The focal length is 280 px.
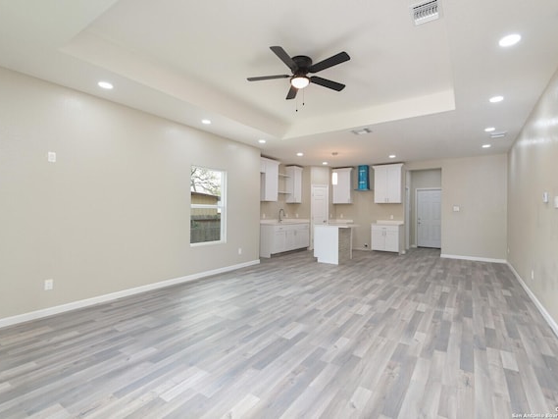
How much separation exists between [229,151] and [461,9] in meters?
4.54

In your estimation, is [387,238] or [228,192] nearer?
[228,192]

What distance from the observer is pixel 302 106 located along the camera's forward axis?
480cm

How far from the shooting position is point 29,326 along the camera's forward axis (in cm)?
311

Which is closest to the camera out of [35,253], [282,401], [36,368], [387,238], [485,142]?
[282,401]

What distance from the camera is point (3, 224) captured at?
3116 mm

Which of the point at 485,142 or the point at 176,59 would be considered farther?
the point at 485,142

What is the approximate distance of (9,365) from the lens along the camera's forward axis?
235 centimetres

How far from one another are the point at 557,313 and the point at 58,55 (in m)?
5.78

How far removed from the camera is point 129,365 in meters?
2.33

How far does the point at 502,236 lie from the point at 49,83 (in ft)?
30.4

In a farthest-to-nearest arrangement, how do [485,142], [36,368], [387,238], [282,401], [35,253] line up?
[387,238] > [485,142] > [35,253] > [36,368] > [282,401]

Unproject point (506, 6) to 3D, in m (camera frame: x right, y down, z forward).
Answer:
(1.66, -1.48, 2.02)

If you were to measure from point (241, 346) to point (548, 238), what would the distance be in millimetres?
3630

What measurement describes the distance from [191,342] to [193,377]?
0.59 metres

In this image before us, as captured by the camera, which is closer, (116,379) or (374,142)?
(116,379)

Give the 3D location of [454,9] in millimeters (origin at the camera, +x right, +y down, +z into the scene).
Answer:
(1304, -1485, 2059)

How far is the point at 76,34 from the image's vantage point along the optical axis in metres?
2.61

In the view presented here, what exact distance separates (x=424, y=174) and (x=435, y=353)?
317 inches

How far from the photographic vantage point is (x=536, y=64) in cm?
282

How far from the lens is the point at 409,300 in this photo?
399 cm

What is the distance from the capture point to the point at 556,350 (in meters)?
2.55

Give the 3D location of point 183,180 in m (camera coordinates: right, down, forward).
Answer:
(-1.69, -0.52, 5.01)
